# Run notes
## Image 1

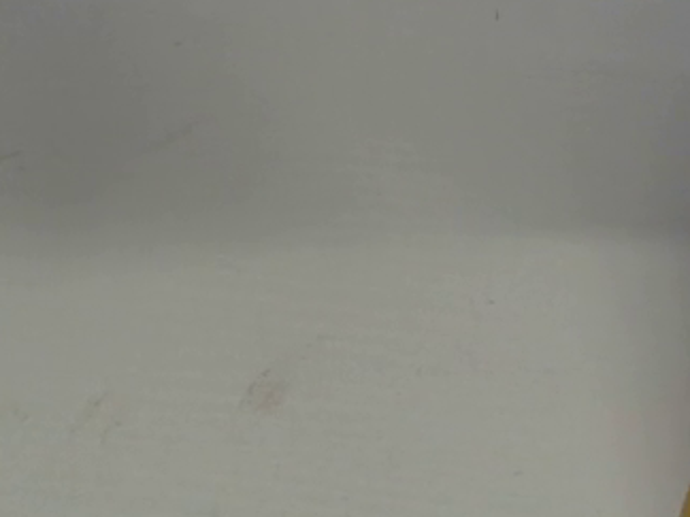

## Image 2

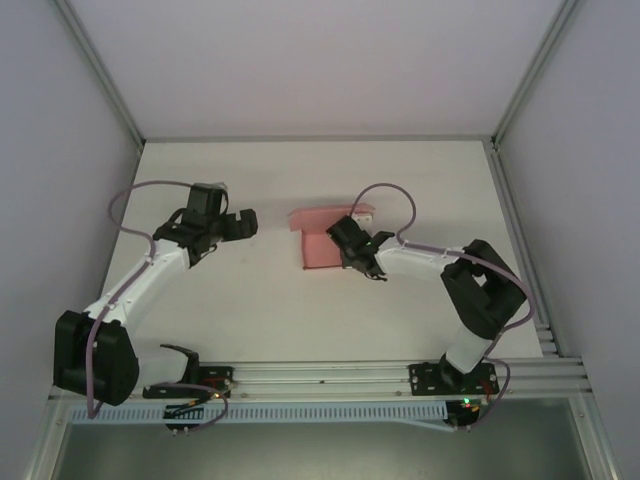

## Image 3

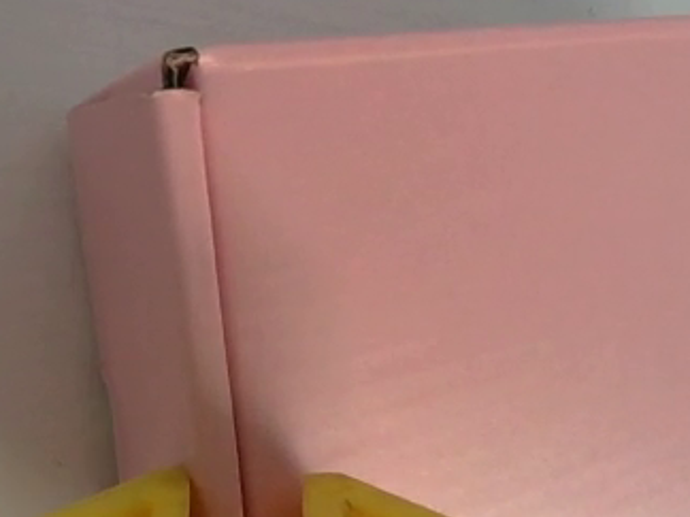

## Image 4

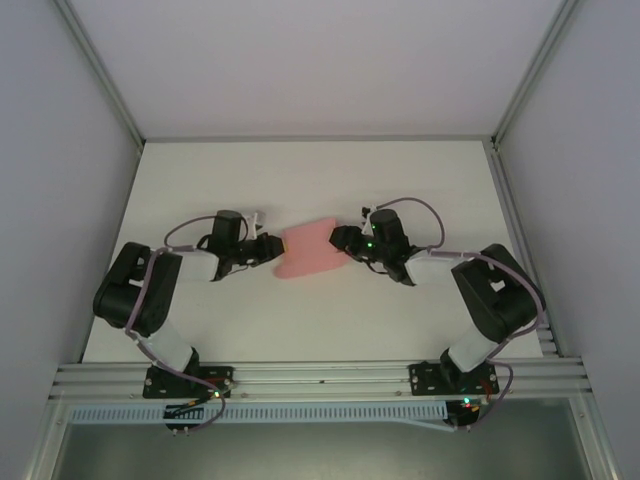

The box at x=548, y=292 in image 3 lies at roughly 11.6 cm from the camera.
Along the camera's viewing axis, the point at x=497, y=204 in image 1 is 26.4 cm out.
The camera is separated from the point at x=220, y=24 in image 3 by 14.2 cm.
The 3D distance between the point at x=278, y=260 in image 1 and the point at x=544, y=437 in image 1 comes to 9.3 cm.
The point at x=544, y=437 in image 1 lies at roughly 25.5 cm from the camera.
